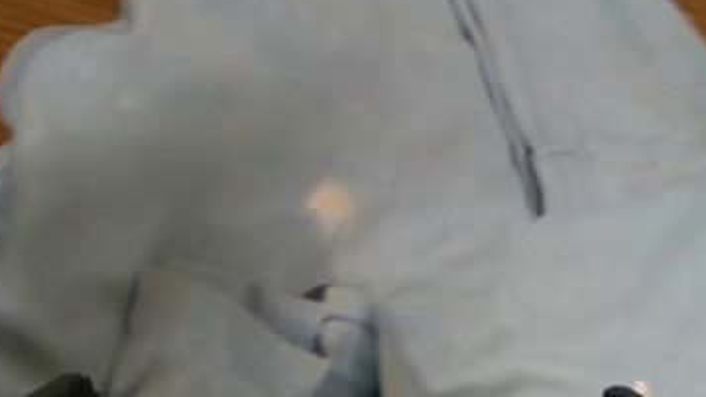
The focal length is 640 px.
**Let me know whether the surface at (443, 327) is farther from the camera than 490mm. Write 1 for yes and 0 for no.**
0

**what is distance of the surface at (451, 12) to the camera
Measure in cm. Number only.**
20.7

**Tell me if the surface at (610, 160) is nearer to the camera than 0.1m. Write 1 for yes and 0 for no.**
0

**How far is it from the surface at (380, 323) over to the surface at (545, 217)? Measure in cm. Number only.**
6.3

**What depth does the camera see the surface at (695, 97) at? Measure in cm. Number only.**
22.0

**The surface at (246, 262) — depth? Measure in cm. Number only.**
18.6

